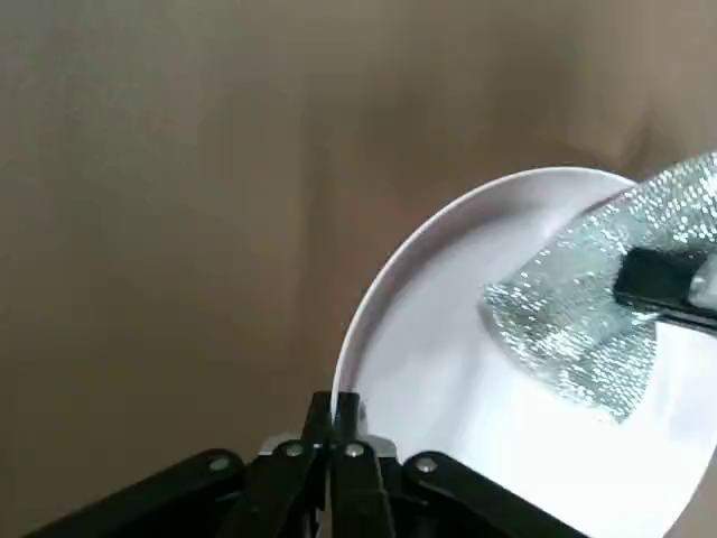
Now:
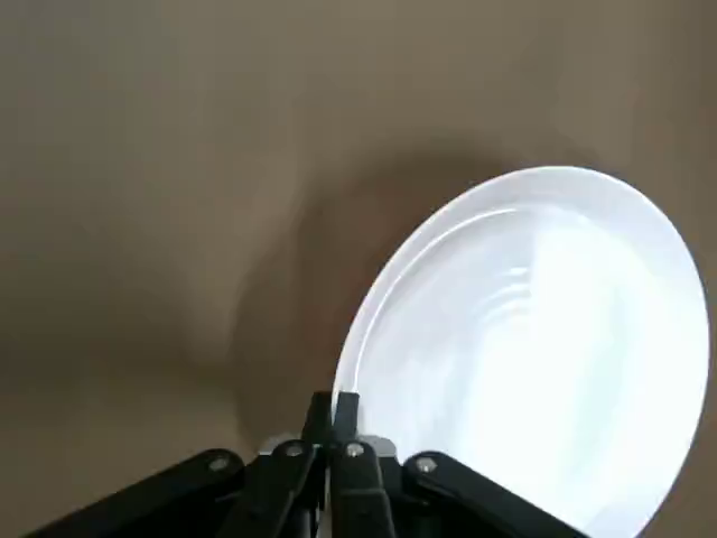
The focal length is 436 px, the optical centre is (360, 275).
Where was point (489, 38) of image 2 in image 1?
out of view
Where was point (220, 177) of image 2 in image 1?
[214, 132]
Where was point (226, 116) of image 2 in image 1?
[219, 62]
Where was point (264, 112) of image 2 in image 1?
[262, 58]
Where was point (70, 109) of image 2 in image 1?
[42, 54]
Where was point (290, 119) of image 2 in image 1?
[291, 66]
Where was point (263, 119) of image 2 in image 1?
[261, 66]
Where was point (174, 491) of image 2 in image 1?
on the gripper
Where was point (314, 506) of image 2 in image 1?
on the gripper
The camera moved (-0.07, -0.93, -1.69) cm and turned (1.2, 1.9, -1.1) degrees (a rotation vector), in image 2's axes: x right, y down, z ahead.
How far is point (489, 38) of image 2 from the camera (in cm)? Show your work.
Same point in image 1: out of view, so can't triangulate
Depth ≈ 18.5 cm
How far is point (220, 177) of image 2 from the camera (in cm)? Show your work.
Same point in image 1: (214, 132)
Lens distortion: small
Corrected for the turn = (214, 132) rotated by (-1.2, -1.9, 1.1) degrees = (201, 138)
Shift in y = 138 - 177 = -39 px
Pixels from centre = 138 - 275 = -137 px
Depth = (focal length · move down - pixels from centre · move ahead) / shift = (436 · (-0.93) - (-137) · (-1.69)) / (-39) = (-405.48 - 231.53) / (-39) = -637.01 / (-39) = 16.3 cm
